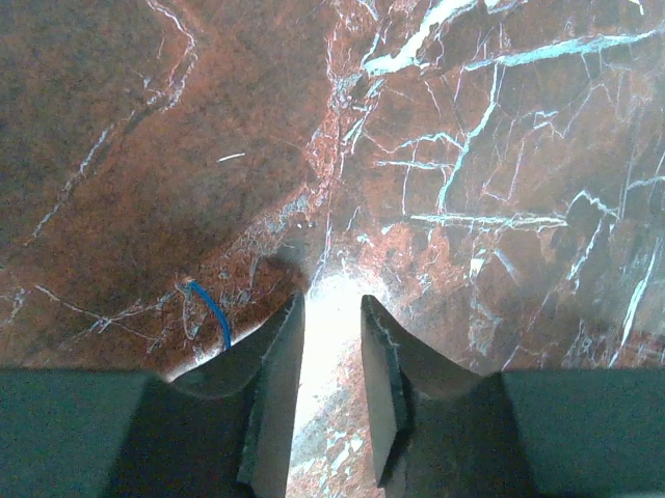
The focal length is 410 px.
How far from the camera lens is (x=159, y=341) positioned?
0.427ft

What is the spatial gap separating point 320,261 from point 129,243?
0.07m

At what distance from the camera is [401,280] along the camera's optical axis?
186 millimetres

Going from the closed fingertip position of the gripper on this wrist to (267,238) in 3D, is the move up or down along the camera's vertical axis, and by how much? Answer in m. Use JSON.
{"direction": "up", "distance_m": 0.022}

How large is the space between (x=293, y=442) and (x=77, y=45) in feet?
0.51

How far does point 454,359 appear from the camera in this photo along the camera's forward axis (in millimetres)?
216

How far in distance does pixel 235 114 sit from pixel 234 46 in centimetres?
2.1

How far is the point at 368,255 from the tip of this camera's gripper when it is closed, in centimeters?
3.5

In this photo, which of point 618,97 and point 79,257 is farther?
point 618,97

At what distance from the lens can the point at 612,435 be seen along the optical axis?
0.03 meters

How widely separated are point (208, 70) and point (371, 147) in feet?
0.23

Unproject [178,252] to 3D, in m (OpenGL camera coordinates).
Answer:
(-0.050, -0.001, -0.129)

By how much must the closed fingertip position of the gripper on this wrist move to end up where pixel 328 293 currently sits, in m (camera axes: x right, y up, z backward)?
(0.004, 0.001, -0.015)

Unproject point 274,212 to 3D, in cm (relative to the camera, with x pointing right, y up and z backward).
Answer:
(-2.1, 1.4, -14.6)

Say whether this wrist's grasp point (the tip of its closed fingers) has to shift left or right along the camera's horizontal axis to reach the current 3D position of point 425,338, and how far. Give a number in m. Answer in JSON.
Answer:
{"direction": "right", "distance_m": 0.052}

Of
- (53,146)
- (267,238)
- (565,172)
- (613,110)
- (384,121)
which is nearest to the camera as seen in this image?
(53,146)

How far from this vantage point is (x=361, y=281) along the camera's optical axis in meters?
0.17

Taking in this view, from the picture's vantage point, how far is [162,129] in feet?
0.40

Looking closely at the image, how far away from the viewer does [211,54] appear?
0.13 metres

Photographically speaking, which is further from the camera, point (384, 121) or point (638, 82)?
point (638, 82)

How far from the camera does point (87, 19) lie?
0.11 m

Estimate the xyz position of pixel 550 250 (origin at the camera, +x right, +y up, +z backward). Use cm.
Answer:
(13.6, 0.0, -25.4)

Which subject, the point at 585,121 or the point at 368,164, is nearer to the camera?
the point at 368,164

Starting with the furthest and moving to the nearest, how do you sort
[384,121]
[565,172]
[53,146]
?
[565,172]
[384,121]
[53,146]

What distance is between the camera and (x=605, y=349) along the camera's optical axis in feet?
1.06

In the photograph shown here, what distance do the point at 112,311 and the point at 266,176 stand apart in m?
0.07

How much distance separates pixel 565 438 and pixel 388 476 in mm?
54
